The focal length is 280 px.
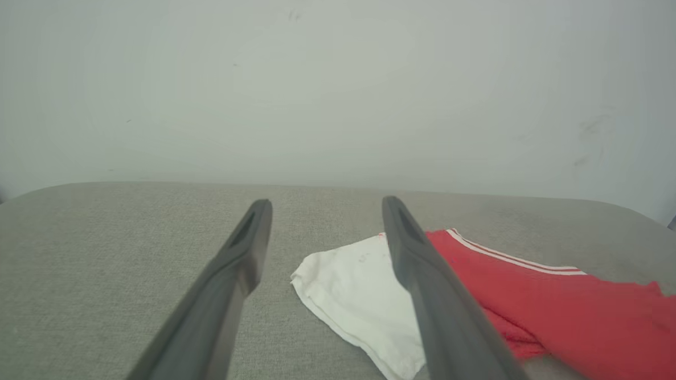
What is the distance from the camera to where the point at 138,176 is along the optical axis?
1.915 ft

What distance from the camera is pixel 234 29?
48.1 centimetres

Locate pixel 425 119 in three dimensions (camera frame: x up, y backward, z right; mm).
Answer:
(152, -597, 187)

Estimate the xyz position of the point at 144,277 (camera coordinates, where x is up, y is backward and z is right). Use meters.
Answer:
(-0.080, -0.253, -0.177)

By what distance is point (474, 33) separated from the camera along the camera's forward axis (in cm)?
52.9

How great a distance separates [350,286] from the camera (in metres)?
0.263

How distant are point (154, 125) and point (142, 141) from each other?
46mm

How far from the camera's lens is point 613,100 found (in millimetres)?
628

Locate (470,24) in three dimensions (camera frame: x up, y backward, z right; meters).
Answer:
(0.320, -0.520, 0.255)

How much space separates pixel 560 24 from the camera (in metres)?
0.538

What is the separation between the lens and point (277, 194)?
0.419m

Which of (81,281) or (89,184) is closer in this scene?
(81,281)

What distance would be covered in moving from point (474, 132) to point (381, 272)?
1.589 ft

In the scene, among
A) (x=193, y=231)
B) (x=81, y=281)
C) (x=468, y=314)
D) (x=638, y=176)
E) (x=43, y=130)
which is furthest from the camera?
(x=638, y=176)

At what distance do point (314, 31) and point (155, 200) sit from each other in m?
0.383

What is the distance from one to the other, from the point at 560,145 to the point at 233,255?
33.00 inches

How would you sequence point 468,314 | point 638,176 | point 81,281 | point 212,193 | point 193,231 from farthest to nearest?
point 638,176, point 212,193, point 193,231, point 81,281, point 468,314

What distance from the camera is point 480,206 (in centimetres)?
44.5

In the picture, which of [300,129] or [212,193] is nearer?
[212,193]

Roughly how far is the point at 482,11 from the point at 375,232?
0.485 metres

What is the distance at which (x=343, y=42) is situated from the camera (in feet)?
1.673

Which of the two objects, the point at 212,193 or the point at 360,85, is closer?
the point at 212,193

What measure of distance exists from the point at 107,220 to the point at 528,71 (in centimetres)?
77.8
